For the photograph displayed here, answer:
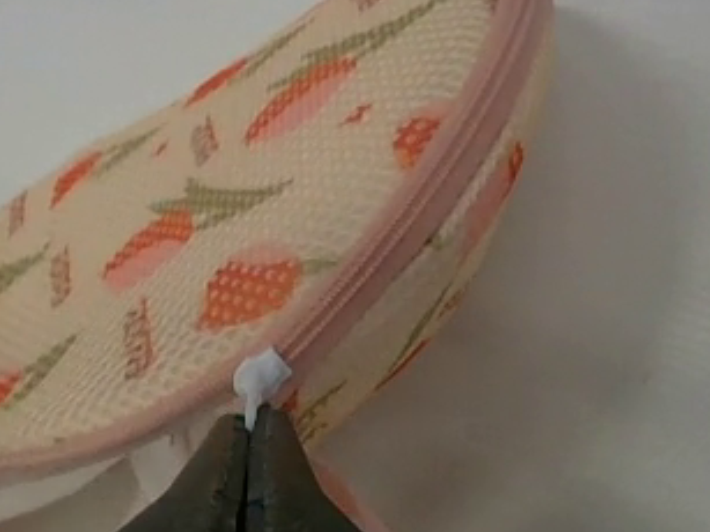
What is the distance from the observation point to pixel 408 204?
167 millimetres

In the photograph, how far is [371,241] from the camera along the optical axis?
0.541 ft

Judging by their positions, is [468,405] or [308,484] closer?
[308,484]

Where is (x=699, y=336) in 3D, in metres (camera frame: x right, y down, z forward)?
(0.090, 0.019, 0.246)

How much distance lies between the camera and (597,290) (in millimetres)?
260

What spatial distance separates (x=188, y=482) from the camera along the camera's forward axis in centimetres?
10.8

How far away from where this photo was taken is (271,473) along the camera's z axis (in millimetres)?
111

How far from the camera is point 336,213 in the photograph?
173 millimetres

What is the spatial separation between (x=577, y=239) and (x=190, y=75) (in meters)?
0.157

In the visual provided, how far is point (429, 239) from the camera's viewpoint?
168 millimetres

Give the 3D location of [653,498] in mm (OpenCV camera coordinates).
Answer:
(79, 62, 244)

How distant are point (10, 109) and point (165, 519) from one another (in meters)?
0.326

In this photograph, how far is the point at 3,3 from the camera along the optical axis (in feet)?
1.290

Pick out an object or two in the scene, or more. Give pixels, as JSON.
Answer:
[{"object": "bag", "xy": [121, 253]}]

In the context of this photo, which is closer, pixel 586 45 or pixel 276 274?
pixel 276 274

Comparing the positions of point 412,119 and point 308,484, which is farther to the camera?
point 412,119

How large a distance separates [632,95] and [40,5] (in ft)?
0.815

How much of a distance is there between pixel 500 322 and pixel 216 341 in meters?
0.123
